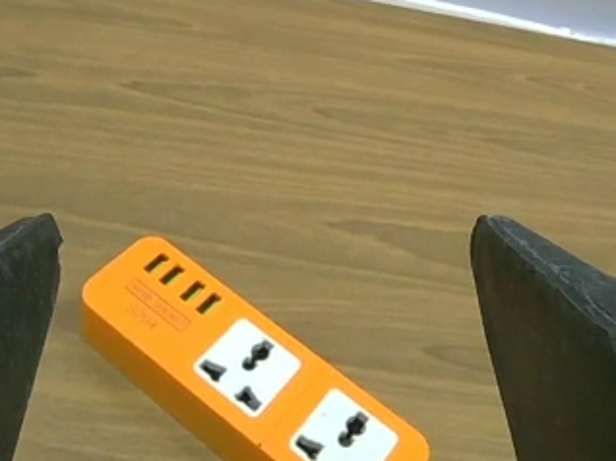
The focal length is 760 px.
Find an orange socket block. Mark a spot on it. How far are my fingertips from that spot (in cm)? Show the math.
Where the fingertips would meet: at (266, 231), depth ≈ 14.9 cm
Orange socket block: at (314, 442), depth ≈ 29.6 cm
Forward = object depth − fingertip depth = 29.6 − 14.9 = 14.7 cm
Right of the fingertips ≈ 1.3 cm
Down from the fingertips ≈ 9.9 cm
Straight-line distance = √(forward² + right² + down²) = √(14.7² + 1.3² + 9.9²) = 17.8 cm
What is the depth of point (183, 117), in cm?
45.8
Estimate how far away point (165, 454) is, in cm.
31.2
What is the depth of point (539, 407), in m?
0.115
